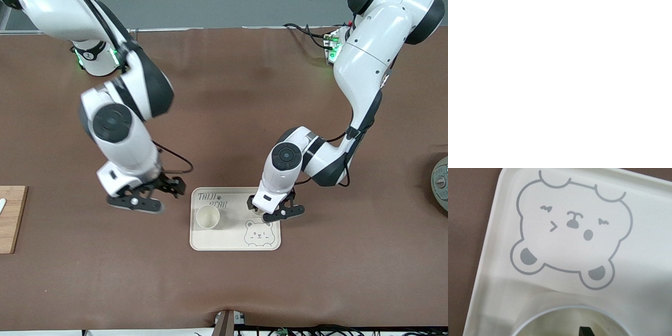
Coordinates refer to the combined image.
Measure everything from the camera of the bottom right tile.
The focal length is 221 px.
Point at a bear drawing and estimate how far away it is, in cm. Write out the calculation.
Location: (571, 234)
Edges: (520, 219), (619, 244)
Span in pixels = √((619 − 520)² + (244 − 219)²) = 102 px
Actual span ≈ 9.1 cm
Depth = focal length × actual span / span in pixels = 221 × 9.1 / 102 = 19.7 cm
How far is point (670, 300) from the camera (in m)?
0.198
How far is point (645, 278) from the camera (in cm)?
19.7
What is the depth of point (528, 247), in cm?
19.3
